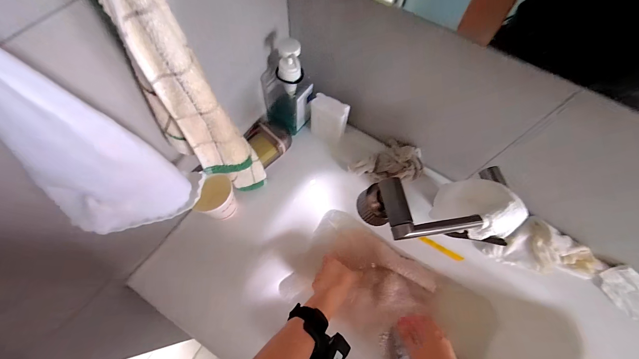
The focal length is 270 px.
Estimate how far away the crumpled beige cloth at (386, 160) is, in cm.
53.9
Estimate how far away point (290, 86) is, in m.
0.468
